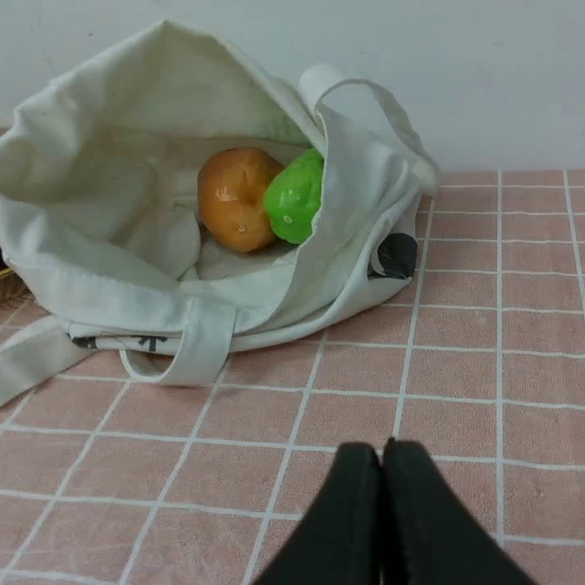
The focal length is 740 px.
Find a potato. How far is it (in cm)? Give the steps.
Pixel: (236, 197)
Edges: (231, 250), (244, 148)
Size in pixels = sqrt((244 - 231)^2 + (250 - 148)^2) = 103 px
Actual size: about 6.7 cm
Distance = focal length * actual size / size in pixels = 740 * 6.7 / 103 = 48.1 cm
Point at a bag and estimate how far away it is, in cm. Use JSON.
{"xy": [106, 268], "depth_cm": 39.2}
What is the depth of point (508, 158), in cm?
60.2
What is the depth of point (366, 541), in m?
0.086
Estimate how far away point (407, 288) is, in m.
0.465
